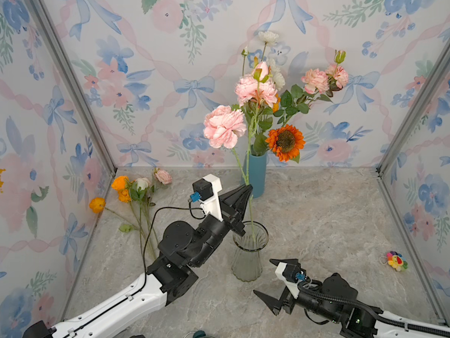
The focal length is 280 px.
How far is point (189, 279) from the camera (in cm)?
55.1
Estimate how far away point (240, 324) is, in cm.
83.7
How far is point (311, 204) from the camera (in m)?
1.124
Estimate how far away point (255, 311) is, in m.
0.860
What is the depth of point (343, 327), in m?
0.613
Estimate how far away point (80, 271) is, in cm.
99.0
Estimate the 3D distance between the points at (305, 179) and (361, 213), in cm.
25.9
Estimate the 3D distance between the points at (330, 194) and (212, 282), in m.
0.599
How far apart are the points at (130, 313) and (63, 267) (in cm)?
58.9
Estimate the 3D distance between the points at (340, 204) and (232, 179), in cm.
44.6
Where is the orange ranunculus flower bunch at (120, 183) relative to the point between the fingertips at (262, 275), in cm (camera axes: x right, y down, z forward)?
-52.1, -26.0, 37.2
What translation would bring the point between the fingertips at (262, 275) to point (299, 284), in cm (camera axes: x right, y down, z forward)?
8.1, 0.4, -6.4
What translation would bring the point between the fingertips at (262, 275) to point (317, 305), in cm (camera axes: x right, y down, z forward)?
11.8, 4.6, -8.7
